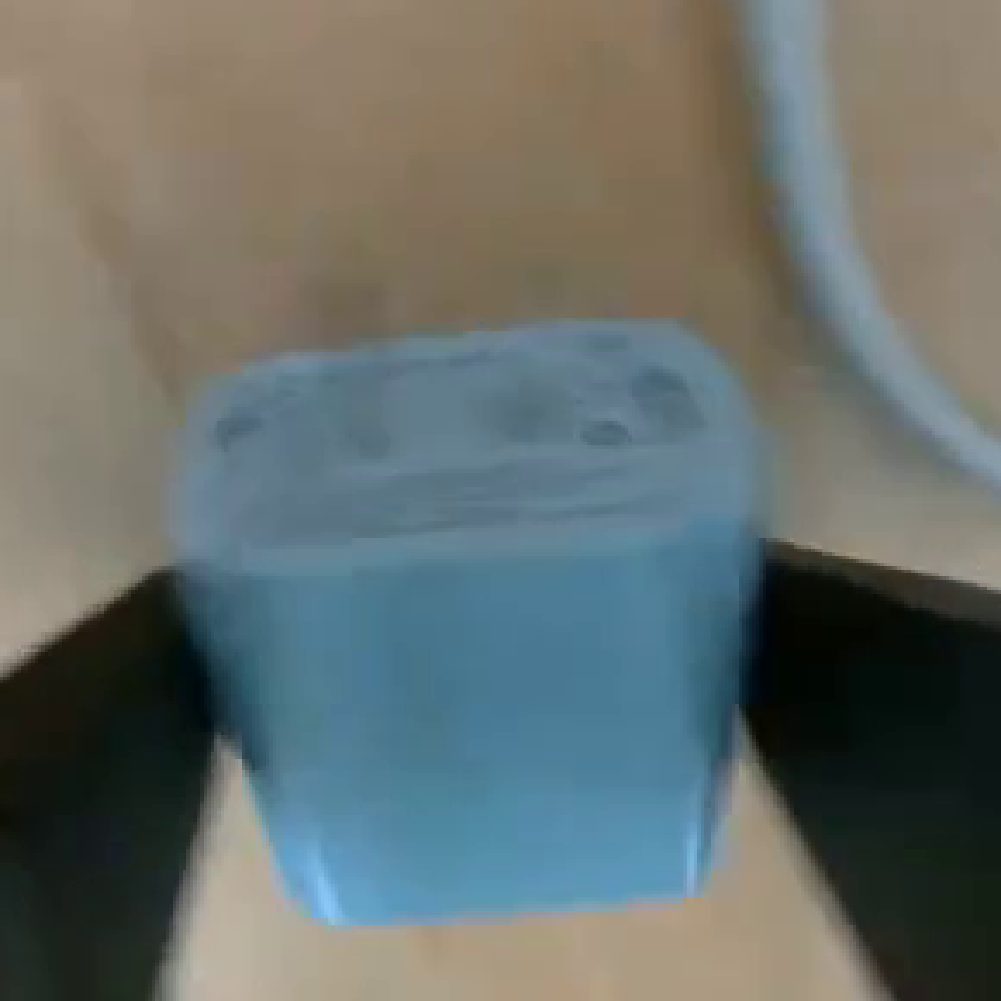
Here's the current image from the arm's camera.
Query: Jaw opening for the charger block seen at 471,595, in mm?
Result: 43 millimetres
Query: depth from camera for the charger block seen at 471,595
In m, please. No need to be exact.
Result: 0.08 metres
